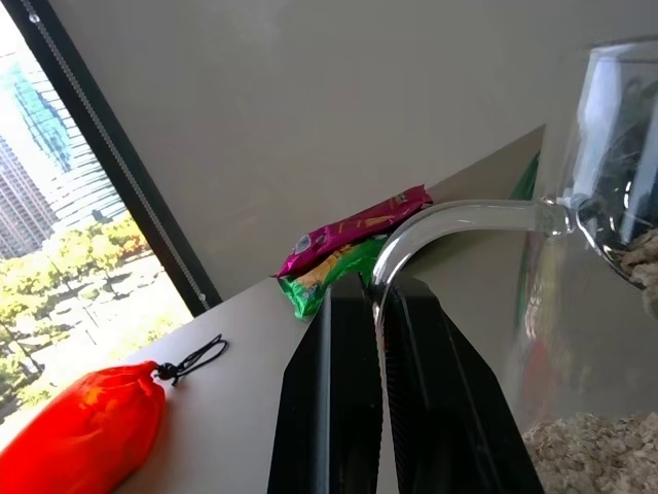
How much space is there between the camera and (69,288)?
104.4 centimetres

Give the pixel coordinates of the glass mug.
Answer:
(608, 258)

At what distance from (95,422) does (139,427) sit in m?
0.031

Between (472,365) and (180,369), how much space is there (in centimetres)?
39.6

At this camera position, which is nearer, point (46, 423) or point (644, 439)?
point (644, 439)

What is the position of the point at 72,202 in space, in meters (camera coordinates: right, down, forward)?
(-0.649, -0.123, 1.006)

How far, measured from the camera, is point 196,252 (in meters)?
0.957

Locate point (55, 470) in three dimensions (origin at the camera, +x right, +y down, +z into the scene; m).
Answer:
(-0.186, 0.149, 0.270)

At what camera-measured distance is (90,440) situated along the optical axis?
28.4 cm

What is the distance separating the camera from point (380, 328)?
0.090m

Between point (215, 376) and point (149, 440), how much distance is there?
0.270ft

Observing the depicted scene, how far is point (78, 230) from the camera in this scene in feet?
3.361

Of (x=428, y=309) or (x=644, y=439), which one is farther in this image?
(x=644, y=439)

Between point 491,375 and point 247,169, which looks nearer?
point 491,375

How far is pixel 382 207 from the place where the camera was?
46.5 centimetres

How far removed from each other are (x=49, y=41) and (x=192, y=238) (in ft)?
1.656

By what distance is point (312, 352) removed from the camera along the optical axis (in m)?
0.073

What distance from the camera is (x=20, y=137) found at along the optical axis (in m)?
0.929
